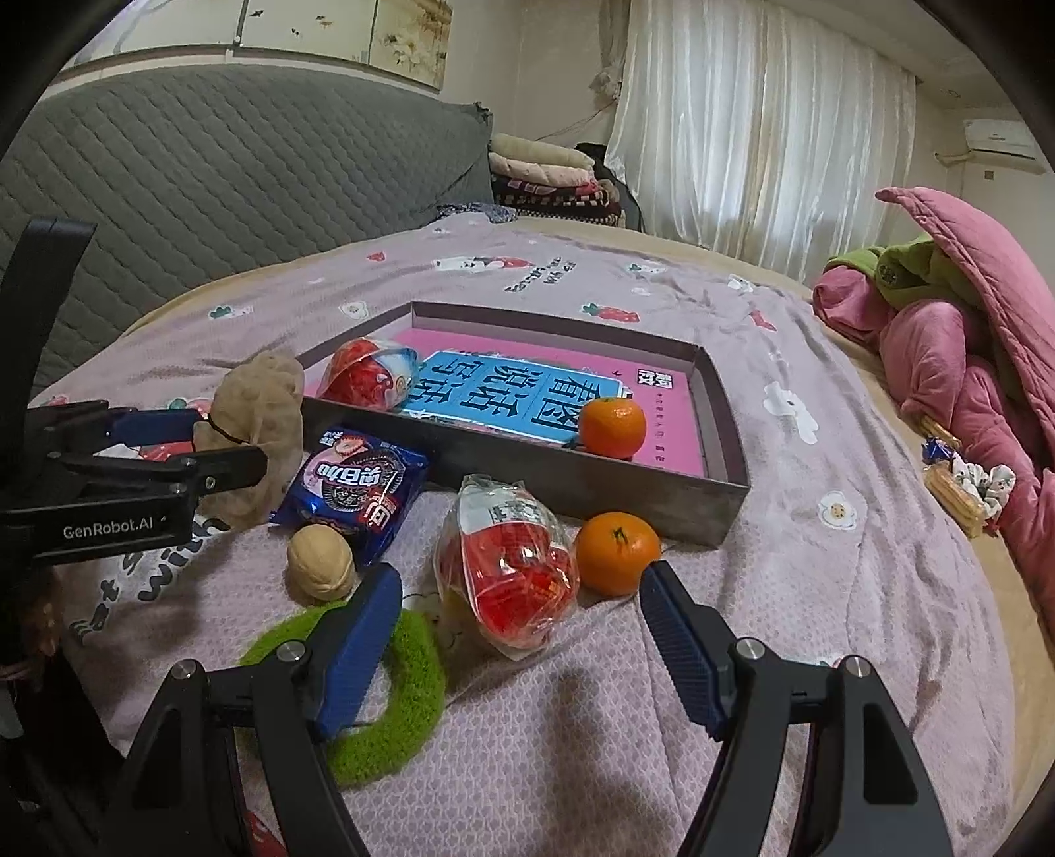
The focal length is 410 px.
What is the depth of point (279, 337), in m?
0.364
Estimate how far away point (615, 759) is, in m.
0.108
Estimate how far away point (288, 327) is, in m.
0.382
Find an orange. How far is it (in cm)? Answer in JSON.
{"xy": [614, 427], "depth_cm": 21.4}
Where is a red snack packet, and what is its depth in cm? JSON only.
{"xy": [512, 567], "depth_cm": 12.0}
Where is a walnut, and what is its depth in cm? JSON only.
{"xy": [322, 561], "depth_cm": 14.5}
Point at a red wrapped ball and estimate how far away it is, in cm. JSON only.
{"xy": [370, 380], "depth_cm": 22.3}
